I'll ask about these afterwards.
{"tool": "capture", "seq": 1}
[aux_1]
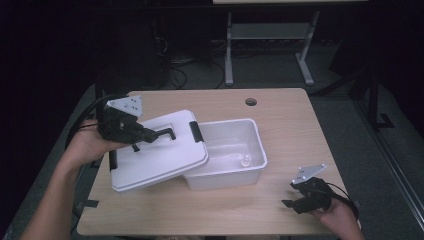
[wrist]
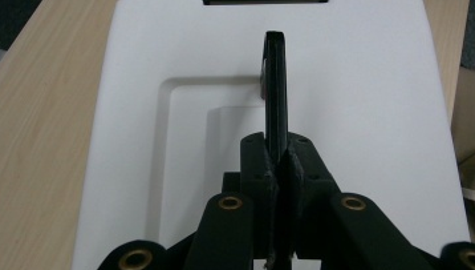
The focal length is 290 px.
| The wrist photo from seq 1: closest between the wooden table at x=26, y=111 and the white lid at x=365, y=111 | The white lid |
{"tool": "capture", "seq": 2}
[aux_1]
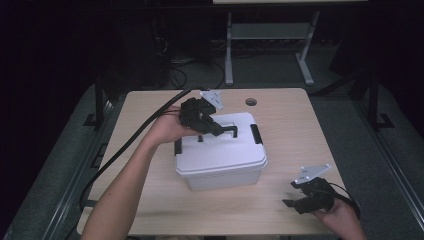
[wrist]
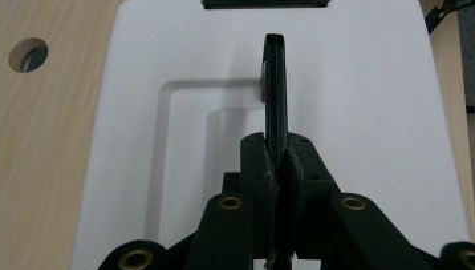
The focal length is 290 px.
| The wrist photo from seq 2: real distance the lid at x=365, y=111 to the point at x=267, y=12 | 3 inches |
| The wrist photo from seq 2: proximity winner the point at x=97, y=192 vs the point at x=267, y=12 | The point at x=97, y=192 |
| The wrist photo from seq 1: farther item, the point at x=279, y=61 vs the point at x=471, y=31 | The point at x=471, y=31 |
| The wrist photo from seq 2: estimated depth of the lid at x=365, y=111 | 5 inches |
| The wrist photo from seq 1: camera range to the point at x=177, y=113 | 5 inches |
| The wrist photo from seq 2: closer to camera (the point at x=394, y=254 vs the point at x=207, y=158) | The point at x=394, y=254 |
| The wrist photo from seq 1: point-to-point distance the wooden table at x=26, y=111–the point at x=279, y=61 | 17 inches |
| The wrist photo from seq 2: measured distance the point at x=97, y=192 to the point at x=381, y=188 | 5 inches |
